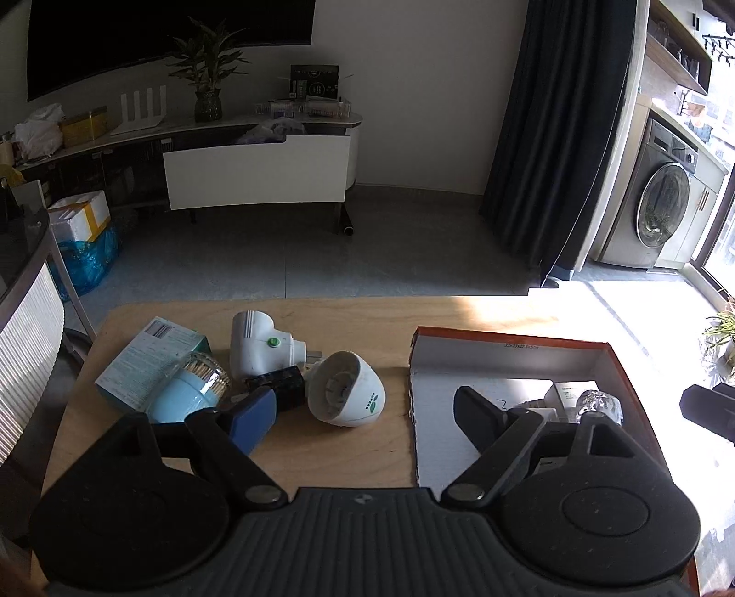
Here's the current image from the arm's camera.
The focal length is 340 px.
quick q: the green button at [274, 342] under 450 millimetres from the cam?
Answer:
Yes.
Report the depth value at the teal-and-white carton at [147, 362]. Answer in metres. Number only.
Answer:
0.25
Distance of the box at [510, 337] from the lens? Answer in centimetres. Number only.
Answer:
30
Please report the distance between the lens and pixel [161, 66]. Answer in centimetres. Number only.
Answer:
90
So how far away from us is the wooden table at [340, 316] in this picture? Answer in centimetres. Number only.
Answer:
36
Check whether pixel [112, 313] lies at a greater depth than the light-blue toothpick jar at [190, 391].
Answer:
Yes.
